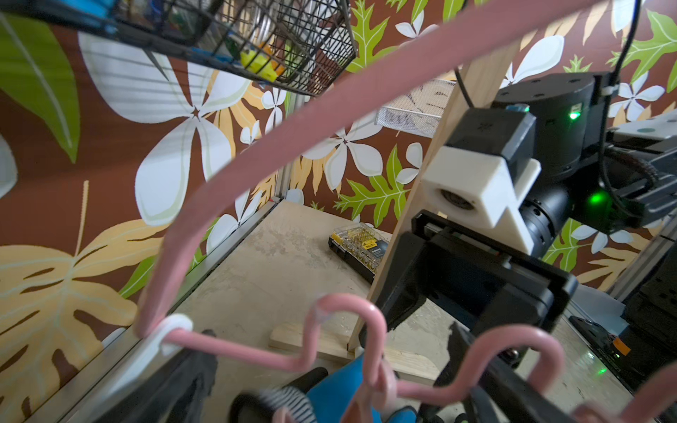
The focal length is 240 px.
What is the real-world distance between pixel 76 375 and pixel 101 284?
85 millimetres

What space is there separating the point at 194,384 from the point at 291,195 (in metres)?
0.692

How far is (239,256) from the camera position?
0.418 meters

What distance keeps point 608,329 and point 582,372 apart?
237mm

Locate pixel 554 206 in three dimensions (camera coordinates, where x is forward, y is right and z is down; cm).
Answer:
(18.3, 16.9, -0.1)

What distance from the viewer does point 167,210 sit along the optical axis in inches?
11.77

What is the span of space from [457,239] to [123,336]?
36.6cm

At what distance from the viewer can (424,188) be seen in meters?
0.122

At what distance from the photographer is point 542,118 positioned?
0.504 feet

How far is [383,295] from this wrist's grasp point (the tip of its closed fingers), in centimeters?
7.1

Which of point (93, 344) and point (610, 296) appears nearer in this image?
point (93, 344)

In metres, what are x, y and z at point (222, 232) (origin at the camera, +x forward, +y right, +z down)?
(0.463, -0.223, 0.046)

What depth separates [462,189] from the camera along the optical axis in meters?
0.103

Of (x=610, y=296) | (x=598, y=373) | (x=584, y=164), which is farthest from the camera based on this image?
(x=610, y=296)

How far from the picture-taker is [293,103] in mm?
635

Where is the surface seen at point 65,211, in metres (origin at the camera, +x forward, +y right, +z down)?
(0.188, -0.216, 0.003)

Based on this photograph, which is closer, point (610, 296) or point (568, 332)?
point (568, 332)

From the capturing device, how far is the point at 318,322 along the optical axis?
6.8cm

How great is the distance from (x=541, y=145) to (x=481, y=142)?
0.093 metres

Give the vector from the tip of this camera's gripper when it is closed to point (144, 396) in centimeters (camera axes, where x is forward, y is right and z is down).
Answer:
(-3.3, -5.1, -0.4)

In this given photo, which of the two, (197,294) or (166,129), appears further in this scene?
(197,294)

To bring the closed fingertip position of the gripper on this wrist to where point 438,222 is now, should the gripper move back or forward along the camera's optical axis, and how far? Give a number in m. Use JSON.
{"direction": "forward", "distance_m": 0.089}

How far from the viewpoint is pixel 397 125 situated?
0.621 meters

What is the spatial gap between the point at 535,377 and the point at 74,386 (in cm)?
36.0

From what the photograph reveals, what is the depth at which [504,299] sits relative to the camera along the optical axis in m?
0.130

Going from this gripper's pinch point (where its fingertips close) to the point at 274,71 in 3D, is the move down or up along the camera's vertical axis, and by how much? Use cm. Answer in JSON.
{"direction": "up", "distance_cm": 12.3}

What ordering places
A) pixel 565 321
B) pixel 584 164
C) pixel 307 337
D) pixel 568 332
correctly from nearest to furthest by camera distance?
pixel 307 337, pixel 584 164, pixel 568 332, pixel 565 321
